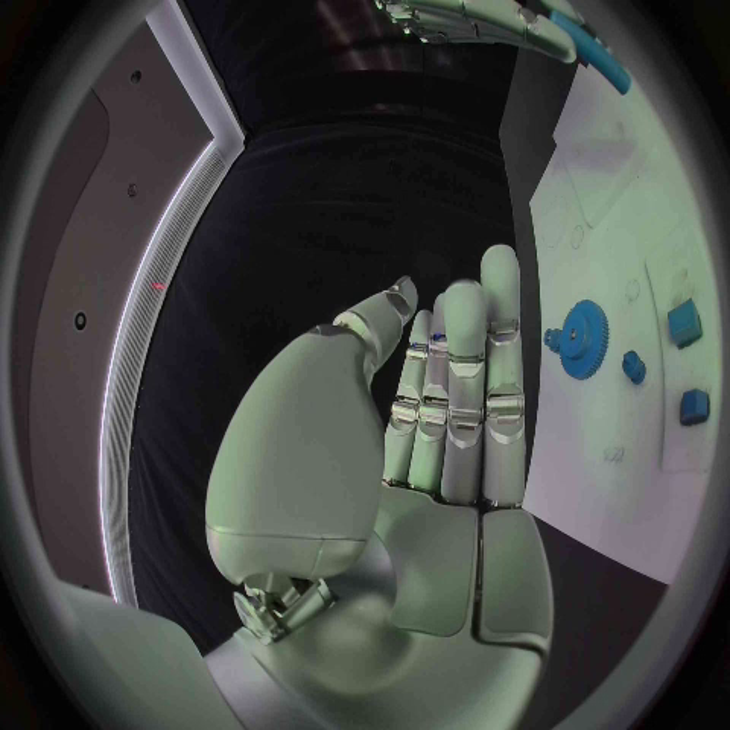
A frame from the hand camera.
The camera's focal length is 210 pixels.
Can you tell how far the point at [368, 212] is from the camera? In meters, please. 0.749 m
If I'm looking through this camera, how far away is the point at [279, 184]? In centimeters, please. 88.5 cm
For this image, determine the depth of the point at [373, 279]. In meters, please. 0.701 m
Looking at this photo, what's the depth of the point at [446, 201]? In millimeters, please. 698 mm
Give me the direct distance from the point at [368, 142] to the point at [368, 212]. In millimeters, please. 415 mm
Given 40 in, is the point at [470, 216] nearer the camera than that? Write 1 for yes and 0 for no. 1
